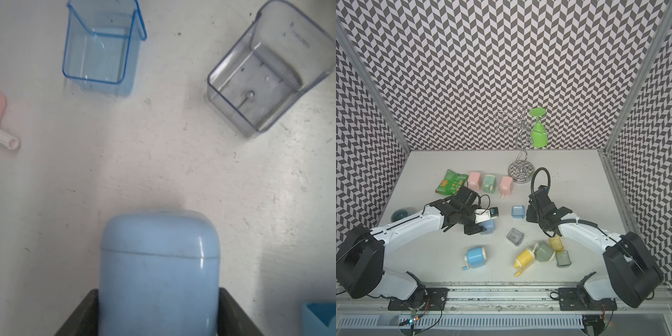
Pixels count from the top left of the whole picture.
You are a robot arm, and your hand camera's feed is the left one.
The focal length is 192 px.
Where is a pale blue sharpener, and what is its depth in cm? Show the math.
Position in the image: (158, 261)
Opposite edges: (99, 277), (218, 277)
Span in the image = 218 - 99 = 119 px
Physical span: about 4.8 cm
Depth = focal length * physical span / span in the image = 192 * 4.8 / 119 = 7.7 cm
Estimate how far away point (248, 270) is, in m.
0.145
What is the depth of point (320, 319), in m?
0.121
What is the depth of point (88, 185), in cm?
17.0
